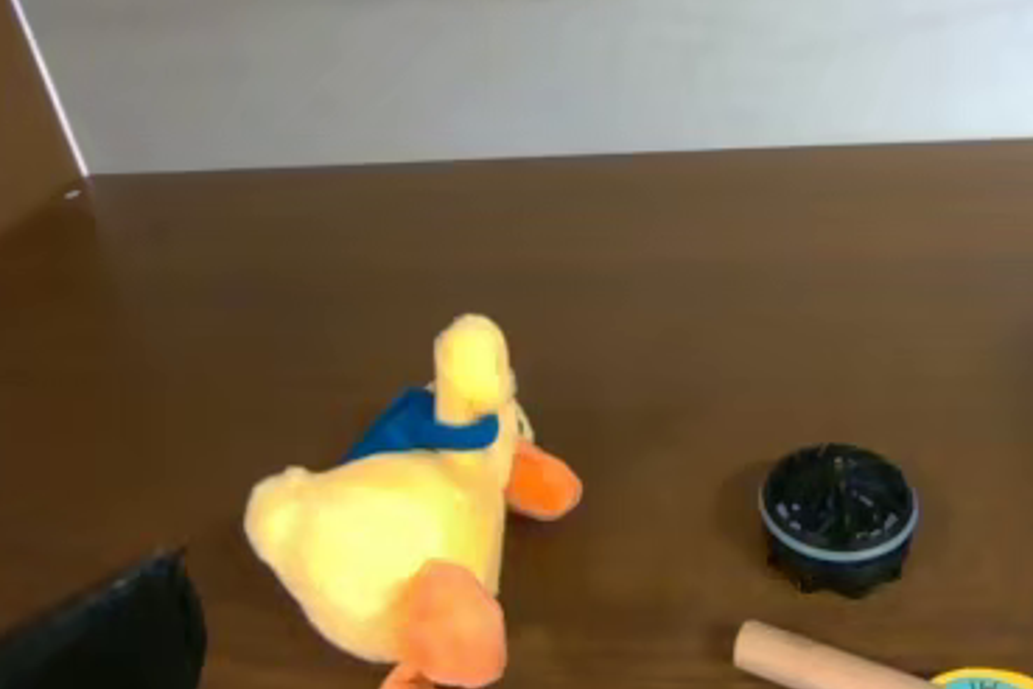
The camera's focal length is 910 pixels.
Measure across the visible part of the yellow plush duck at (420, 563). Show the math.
Physical size ≈ 10.2 cm
Opposite edges: (311, 621), (577, 483)
Size in the image = √((577 - 311)² + (621 - 483)²) = 300 px
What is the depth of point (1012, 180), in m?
0.541
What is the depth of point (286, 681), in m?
0.293
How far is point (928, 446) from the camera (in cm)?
35.6
